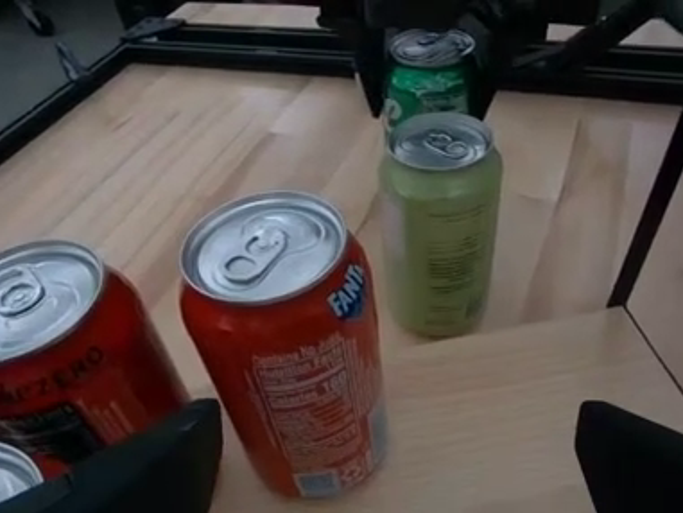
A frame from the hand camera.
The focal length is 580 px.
Operator: Which way and how far, on each of its three axes, should the hand travel to reach the pale green can @ (441, 226)?
Robot: The hand-frame displacement from the fingertips to the pale green can @ (441, 226) is 3.5cm right, 0.2cm up and 20.3cm forward.
